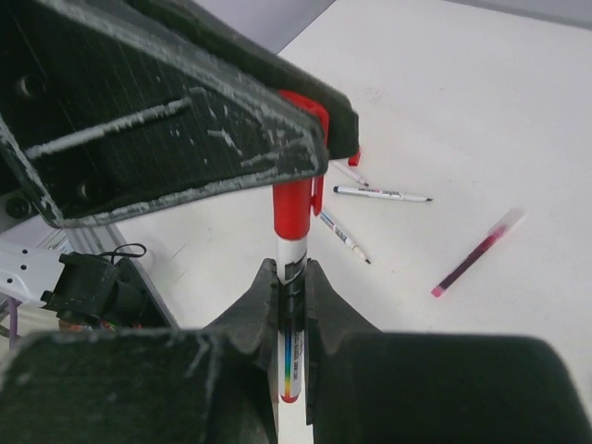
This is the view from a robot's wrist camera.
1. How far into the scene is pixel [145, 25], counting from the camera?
approximately 3.2 in
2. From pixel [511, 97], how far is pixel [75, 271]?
approximately 24.2 in
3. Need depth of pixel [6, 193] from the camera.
approximately 4.0 in
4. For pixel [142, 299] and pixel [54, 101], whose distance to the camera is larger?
pixel [142, 299]
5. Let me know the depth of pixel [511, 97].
approximately 19.5 in
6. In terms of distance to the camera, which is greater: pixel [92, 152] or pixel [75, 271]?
pixel [75, 271]
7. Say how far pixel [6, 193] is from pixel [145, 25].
approximately 2.5 in
